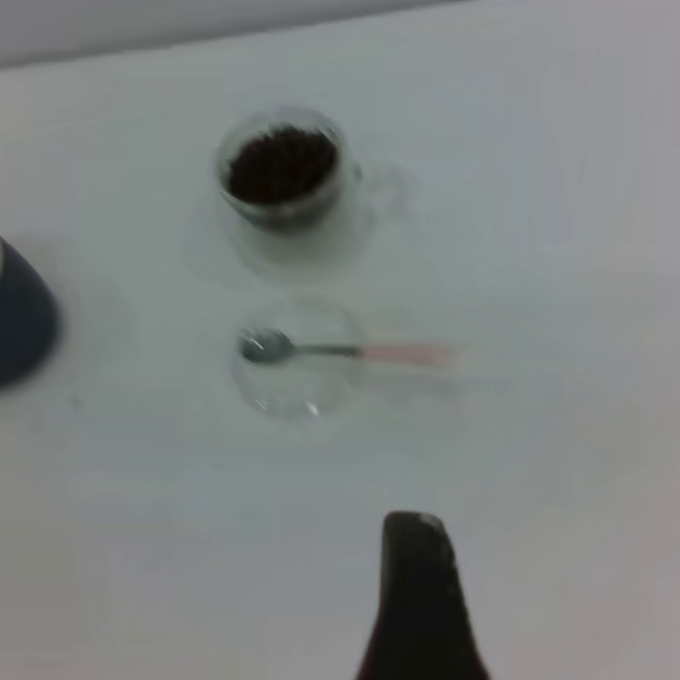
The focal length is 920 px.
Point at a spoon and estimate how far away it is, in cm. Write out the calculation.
Pixel: (259, 346)
Endpoints: (238, 346), (452, 348)
Apparent span = √((452 − 238)² + (348 − 346)²) = 214 px
Real span ≈ 13.6 cm
Distance = focal length × real span / apparent span = 920 × 13.6 / 214 = 58.5 cm
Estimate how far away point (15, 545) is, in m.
0.56
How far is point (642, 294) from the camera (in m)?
0.56
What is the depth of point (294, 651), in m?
0.50
